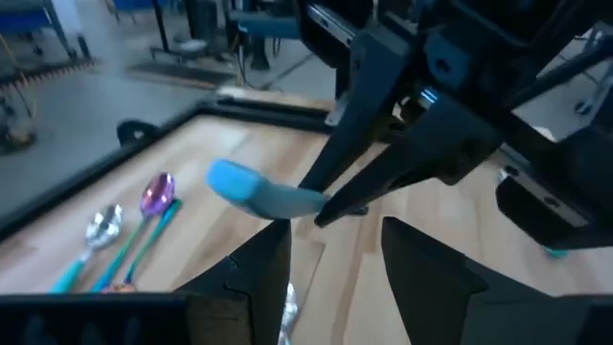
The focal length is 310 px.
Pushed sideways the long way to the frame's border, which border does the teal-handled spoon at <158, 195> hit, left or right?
right
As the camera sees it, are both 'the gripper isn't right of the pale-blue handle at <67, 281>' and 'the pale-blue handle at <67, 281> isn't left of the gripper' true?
no
